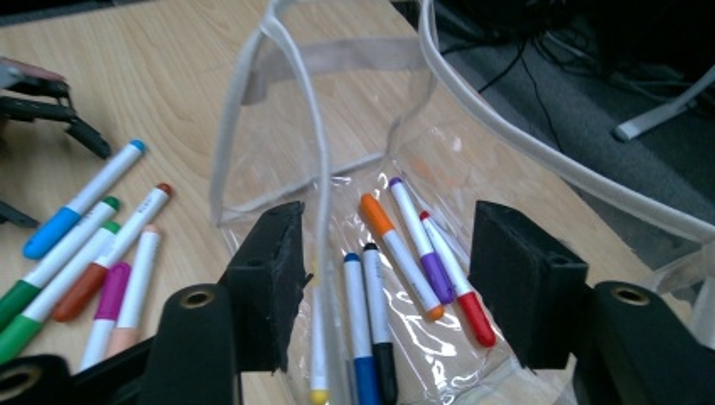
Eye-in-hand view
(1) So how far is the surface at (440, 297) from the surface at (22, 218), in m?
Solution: About 0.354 m.
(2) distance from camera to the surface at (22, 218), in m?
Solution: Estimated at 0.294 m.
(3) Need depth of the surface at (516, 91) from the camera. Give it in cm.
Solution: Looks like 154.3 cm.
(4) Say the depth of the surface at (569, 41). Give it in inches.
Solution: Maybe 69.0 in.
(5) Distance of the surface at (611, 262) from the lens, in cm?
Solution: The surface at (611, 262) sits about 38.3 cm away.
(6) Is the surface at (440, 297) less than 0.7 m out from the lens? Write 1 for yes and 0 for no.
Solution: 1
